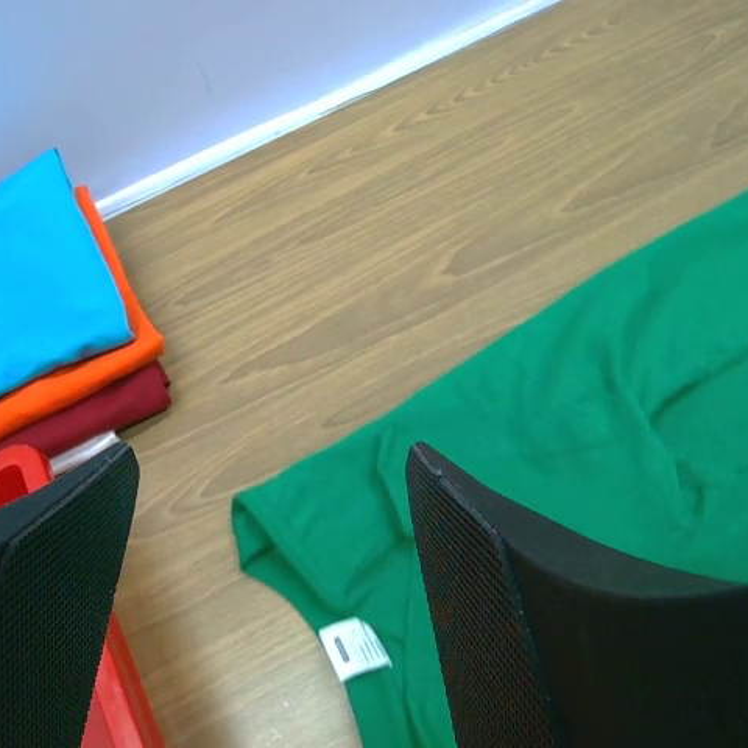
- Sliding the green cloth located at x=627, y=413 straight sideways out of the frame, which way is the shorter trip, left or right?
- right
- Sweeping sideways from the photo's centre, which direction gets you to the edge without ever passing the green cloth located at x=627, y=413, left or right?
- left
